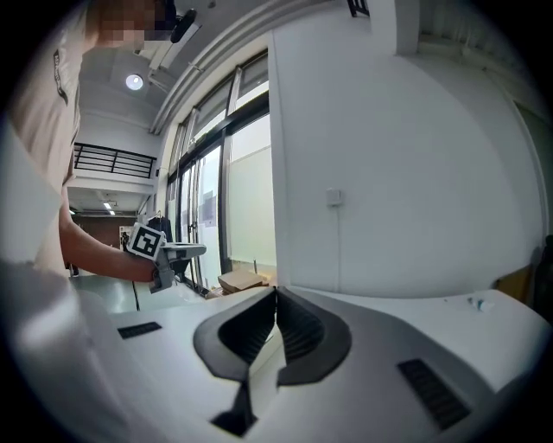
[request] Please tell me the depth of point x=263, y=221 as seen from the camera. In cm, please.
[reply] About 126.8 cm.
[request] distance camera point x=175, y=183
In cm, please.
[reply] 258.7 cm, roughly.
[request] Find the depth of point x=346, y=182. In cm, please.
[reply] Around 62.4 cm.
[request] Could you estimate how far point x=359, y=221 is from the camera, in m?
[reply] Point x=359, y=221 sits about 0.593 m away.
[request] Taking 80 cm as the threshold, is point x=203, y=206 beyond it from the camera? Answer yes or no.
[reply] Yes
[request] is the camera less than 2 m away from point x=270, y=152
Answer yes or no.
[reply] Yes
